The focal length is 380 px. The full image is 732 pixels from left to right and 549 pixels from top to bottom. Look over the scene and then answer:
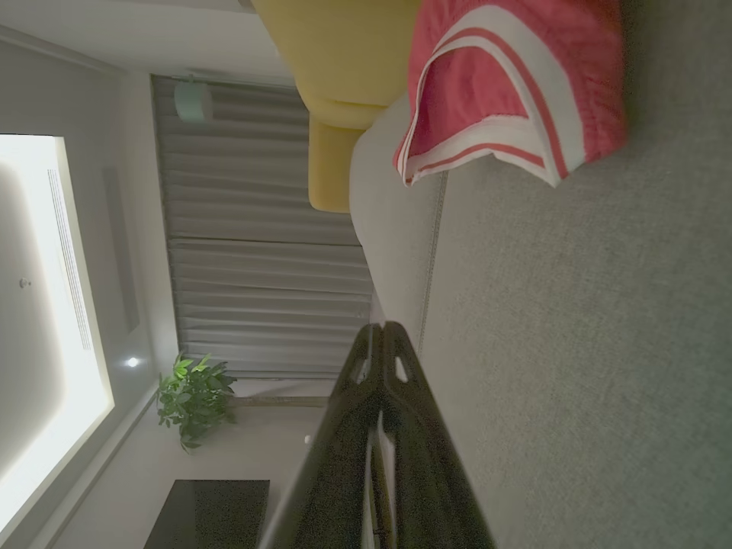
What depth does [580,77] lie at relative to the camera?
0.144 meters

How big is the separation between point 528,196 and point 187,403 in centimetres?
361.3

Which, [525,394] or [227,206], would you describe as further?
[227,206]

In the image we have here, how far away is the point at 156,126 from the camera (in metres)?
3.450

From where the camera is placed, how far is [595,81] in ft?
0.460

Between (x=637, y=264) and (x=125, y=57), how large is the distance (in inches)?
134.95

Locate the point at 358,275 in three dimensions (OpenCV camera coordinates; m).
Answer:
(-0.073, 0.017, 3.939)

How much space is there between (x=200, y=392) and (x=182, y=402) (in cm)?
16.3

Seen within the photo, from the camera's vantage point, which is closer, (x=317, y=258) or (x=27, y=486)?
(x=27, y=486)

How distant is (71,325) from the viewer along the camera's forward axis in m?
2.955

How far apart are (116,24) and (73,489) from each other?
10.008 ft

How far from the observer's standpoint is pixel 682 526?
0.109 meters

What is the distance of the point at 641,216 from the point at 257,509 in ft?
10.166

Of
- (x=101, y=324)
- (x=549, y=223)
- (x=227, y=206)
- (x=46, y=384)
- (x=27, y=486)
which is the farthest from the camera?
(x=227, y=206)

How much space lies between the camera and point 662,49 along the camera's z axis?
0.135 m

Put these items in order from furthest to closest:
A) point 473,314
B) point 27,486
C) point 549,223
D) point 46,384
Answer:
point 46,384 > point 27,486 > point 473,314 > point 549,223

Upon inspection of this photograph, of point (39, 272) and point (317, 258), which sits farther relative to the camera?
point (317, 258)

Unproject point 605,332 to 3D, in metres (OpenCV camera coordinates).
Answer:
(0.098, 0.024, 0.149)

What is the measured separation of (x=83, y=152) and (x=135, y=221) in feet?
2.640

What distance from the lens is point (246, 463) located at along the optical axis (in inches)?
120.22

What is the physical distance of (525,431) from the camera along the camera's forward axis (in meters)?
0.195

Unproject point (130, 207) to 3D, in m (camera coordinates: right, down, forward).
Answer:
(-2.177, -0.612, 3.571)

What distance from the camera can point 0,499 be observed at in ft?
7.377
